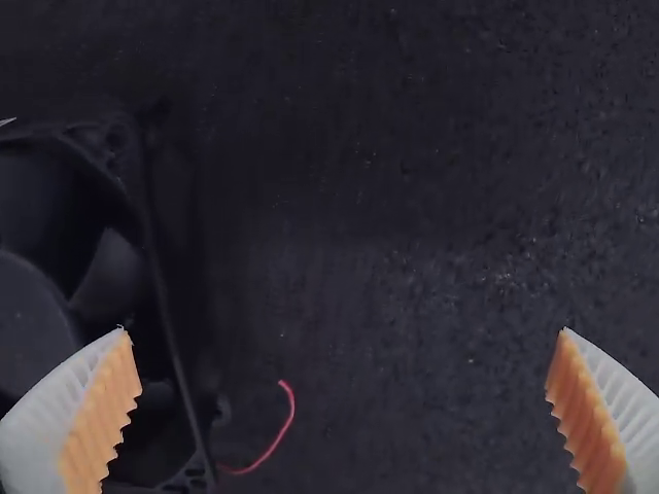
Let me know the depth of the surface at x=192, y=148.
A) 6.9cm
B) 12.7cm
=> B)
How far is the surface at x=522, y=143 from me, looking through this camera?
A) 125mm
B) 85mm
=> A)
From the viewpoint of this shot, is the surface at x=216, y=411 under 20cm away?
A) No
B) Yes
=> B)
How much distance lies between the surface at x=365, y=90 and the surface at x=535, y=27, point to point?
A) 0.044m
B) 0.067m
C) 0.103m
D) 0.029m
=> A)
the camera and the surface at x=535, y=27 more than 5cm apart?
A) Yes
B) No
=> A)
